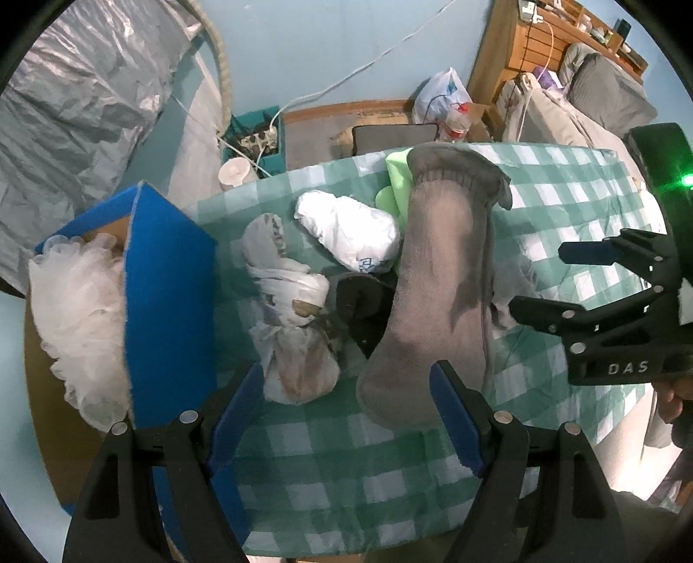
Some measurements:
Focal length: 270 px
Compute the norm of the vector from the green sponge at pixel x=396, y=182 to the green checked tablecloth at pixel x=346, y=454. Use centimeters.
23.1 cm
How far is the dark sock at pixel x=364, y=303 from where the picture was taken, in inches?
7.1 in
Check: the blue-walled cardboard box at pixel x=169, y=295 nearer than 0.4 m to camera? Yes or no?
yes
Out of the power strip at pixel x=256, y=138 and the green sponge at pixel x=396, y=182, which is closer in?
the green sponge
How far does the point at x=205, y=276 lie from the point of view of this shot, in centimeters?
21.4 cm
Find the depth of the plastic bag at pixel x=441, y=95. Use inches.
33.3 in
